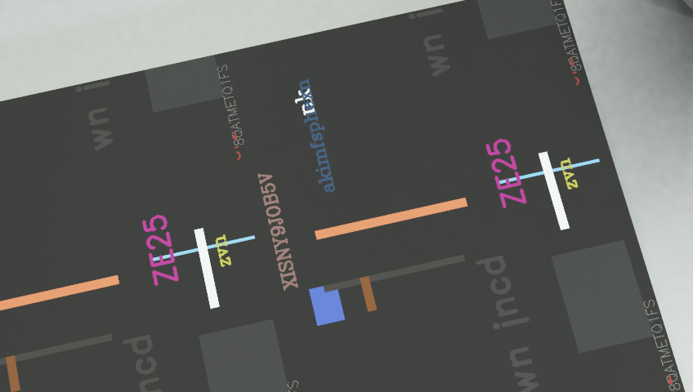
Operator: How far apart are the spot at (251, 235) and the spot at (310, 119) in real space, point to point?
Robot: My estimate is 3.6 centimetres.
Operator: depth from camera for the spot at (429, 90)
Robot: The spot at (429, 90) sits about 51.8 centimetres away.
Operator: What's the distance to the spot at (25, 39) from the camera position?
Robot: The camera is 55.9 centimetres from the spot at (25, 39).
